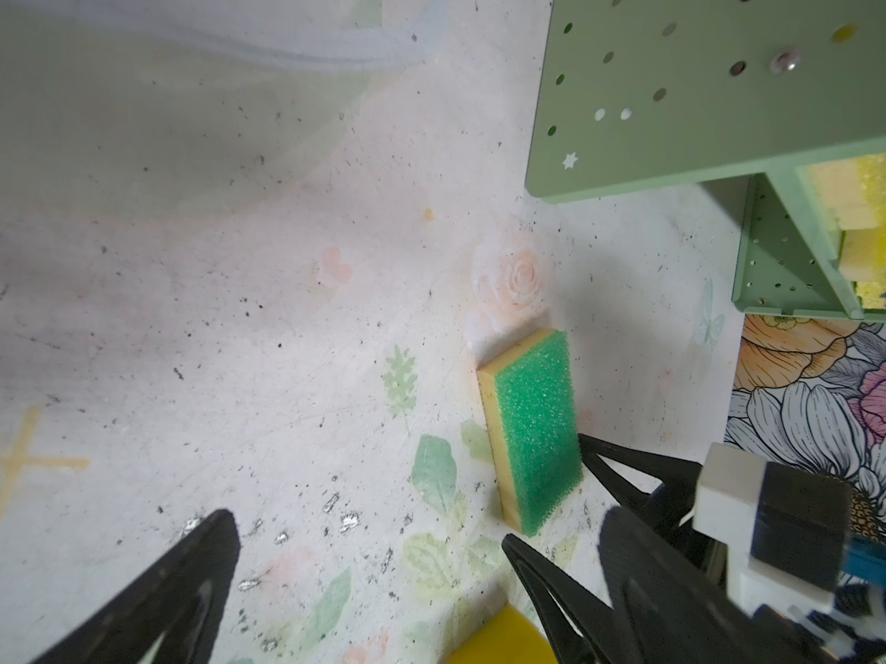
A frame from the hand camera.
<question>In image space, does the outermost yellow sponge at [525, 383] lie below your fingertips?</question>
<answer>no</answer>
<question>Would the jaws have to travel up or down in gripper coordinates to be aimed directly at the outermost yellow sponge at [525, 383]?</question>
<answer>down</answer>
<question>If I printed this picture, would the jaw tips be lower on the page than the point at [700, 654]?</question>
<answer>no</answer>
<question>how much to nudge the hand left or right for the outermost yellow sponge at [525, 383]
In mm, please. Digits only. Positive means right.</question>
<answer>+66</answer>
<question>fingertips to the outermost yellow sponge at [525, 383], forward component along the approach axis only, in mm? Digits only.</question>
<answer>128</answer>
